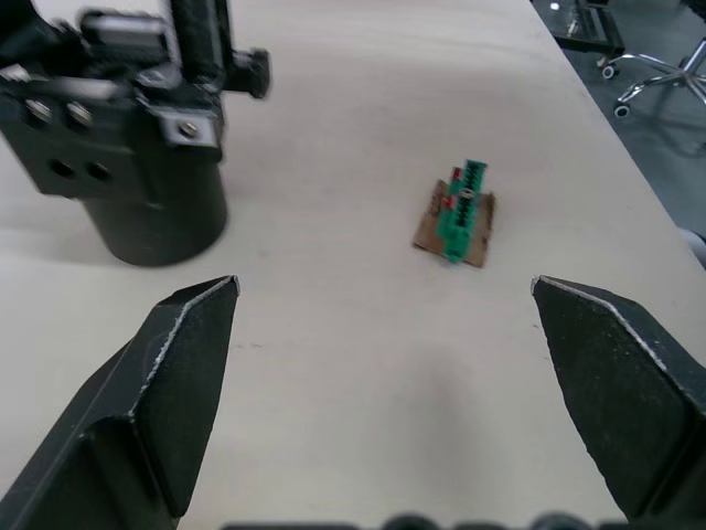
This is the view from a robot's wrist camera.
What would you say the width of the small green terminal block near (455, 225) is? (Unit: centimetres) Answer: 1.4 centimetres
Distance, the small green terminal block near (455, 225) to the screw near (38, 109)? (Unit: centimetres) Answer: 12.8 centimetres
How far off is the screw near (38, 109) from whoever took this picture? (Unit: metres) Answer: 0.109 metres
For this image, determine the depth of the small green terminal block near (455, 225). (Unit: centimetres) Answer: 15.7 centimetres
